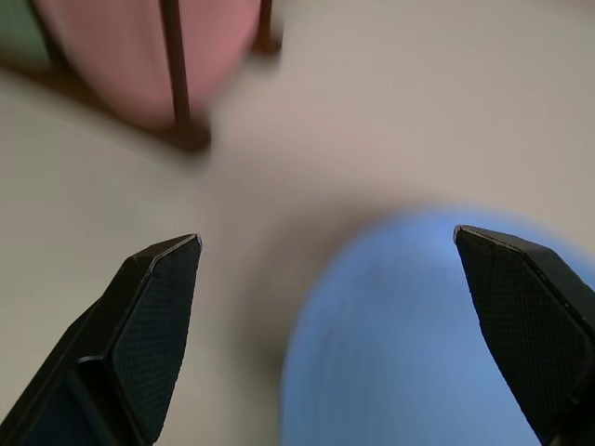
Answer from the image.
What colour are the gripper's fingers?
The gripper's fingers are black.
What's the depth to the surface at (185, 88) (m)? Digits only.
0.183
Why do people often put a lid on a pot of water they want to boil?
The lid keeps heat in, so the water boils faster.
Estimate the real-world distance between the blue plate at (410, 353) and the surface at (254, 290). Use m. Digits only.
0.081
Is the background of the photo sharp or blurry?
The background is blurry and out of focus.
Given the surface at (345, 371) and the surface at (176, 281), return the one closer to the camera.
surface at (176, 281)
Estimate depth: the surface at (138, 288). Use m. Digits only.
0.067
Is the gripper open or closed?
It is open.
